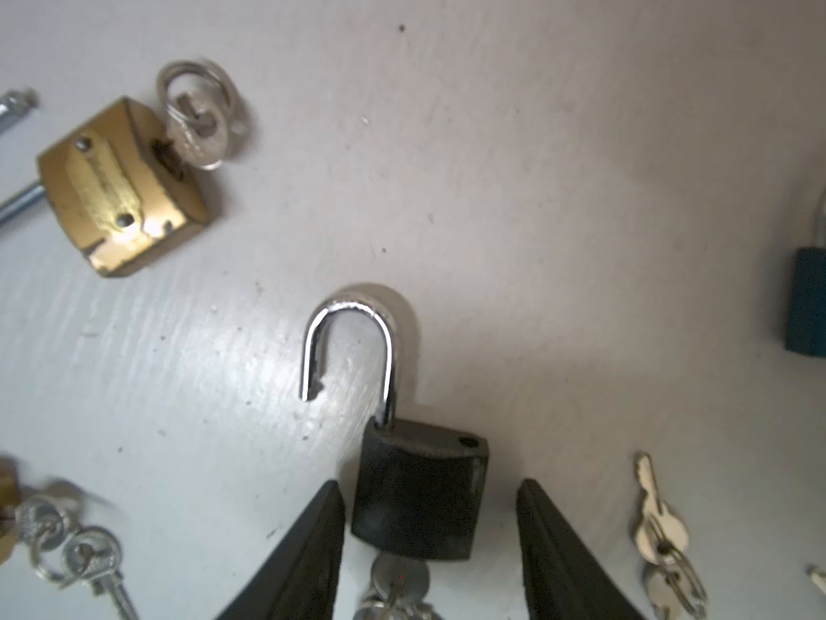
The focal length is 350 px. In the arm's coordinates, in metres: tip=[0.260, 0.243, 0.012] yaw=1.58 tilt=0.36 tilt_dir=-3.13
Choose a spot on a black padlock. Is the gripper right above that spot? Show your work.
Black padlock: at (424, 463)
Spot straight below the gripper: (427, 499)
Gap right in the picture ~ -0.001 m
Gap up in the picture ~ 0.014 m
Picture right, in the arm's axes = (cos(yaw), sin(yaw)) = (cos(1.58), sin(1.58)) = (-0.009, 1.000)
Picture up, in the arm's axes = (-sin(yaw), cos(yaw)) = (-1.000, -0.009)
Move = gap right * picture right + gap up * picture up = -0.001 * (-0.009, 1.000) + 0.014 * (-1.000, -0.009) = (-0.014, -0.001) m
New position = tip + move = (0.260, 0.243) + (-0.014, -0.001) = (0.246, 0.242) m
Length of the move = sqrt((-0.014)**2 + (-0.001)**2) = 0.014 m
Lined up (within 0.02 m)? 0.014 < 0.02, so yes
